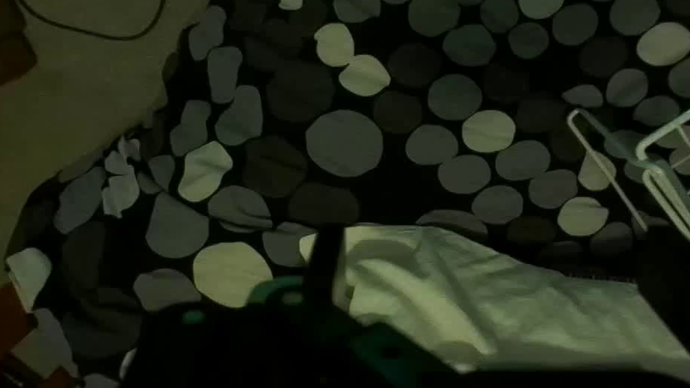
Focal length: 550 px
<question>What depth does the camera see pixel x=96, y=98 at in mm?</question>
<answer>approx. 1479mm</answer>
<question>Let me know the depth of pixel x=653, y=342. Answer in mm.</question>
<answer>approx. 448mm</answer>
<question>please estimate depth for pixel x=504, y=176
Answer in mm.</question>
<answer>approx. 592mm</answer>
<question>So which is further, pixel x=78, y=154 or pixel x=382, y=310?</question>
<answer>pixel x=78, y=154</answer>
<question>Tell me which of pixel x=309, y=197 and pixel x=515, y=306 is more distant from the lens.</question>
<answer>pixel x=309, y=197</answer>
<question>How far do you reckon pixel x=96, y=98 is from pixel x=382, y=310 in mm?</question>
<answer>approx. 1222mm</answer>
